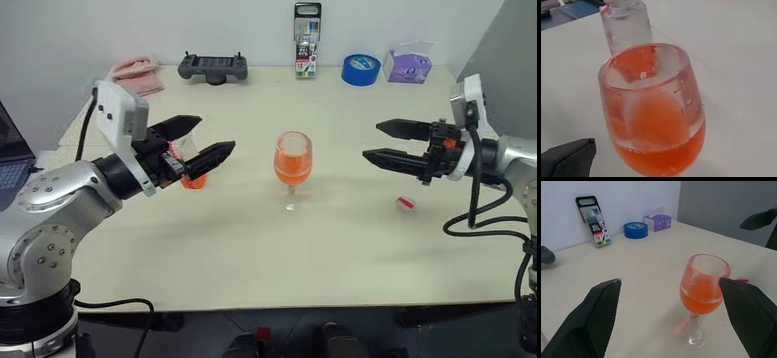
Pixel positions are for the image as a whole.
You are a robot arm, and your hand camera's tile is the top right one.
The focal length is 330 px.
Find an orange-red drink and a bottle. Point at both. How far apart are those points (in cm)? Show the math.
Orange-red drink: at (659, 144), depth ≈ 22.3 cm
Bottle: at (624, 18), depth ≈ 41.3 cm
Difference across the image ≈ 15.1 cm
Depth difference = 41.3 - 22.3 = 19.0 cm
Total distance = √(difference across the image² + depth difference²) = √(15.1² + 19.0²) = 24.3 cm
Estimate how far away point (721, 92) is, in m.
0.469
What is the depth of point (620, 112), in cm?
21.8
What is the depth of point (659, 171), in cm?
24.0
